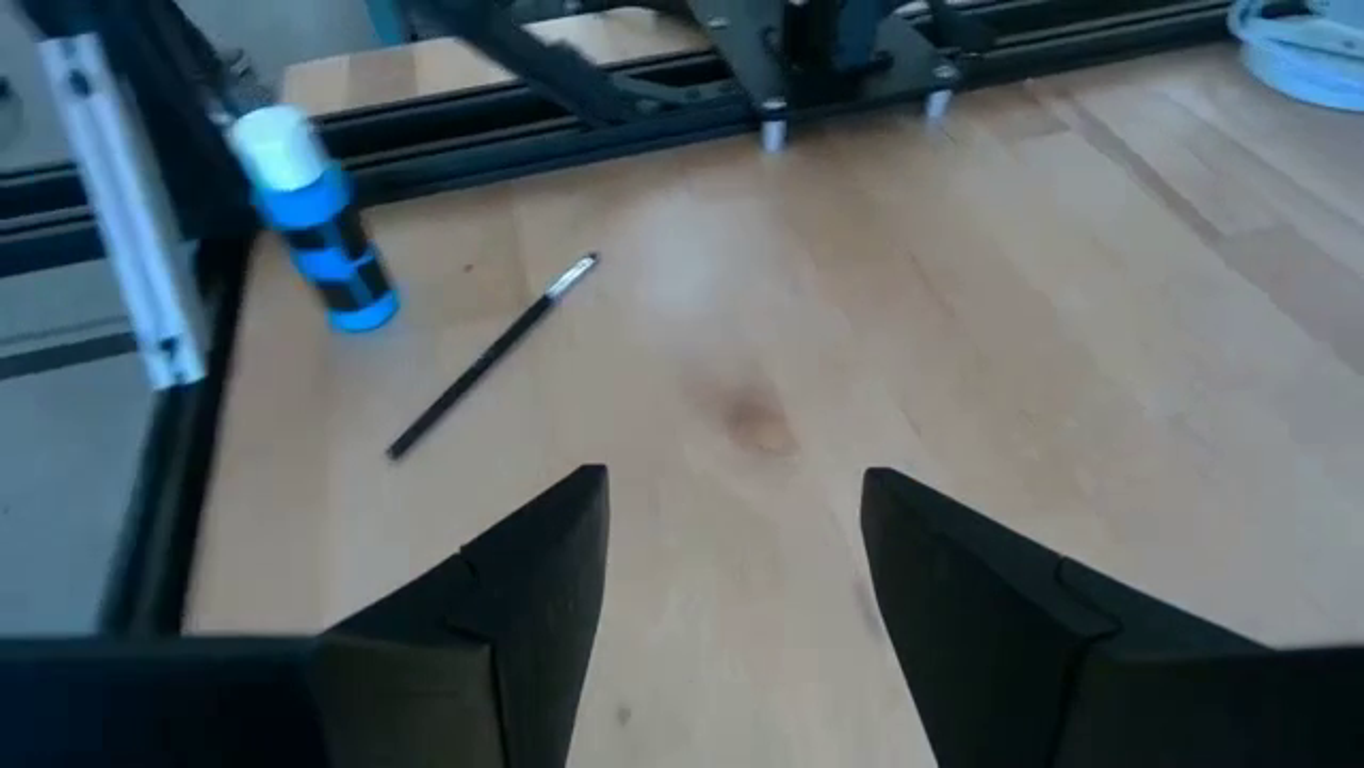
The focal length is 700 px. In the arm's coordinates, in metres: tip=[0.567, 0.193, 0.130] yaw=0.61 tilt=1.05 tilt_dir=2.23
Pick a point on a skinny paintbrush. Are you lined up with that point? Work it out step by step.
Skinny paintbrush: pixel (489, 357)
Where the gripper would land, going straight down: (746, 721)
Error right in the image ≈ -0.107 m
Error up in the image ≈ 0.149 m
Image right, in the arm's axes = (cos(yaw), sin(yaw)) = (cos(0.61), sin(0.61)) = (0.820, 0.573)
Image up, in the arm's axes = (-sin(yaw), cos(yaw)) = (-0.573, 0.820)
Move = error right * image right + error up * image up = -0.107 * (0.820, 0.573) + 0.149 * (-0.573, 0.820) = (-0.173, 0.061) m
Goal = tip + move = (0.567, 0.193) + (-0.173, 0.061) = (0.394, 0.254) m
Distance to move = sqrt((-0.173)^2 + 0.061^2) = 0.183 m
Lined up (within 0.02 m)? 0.183 >= 0.02, so no
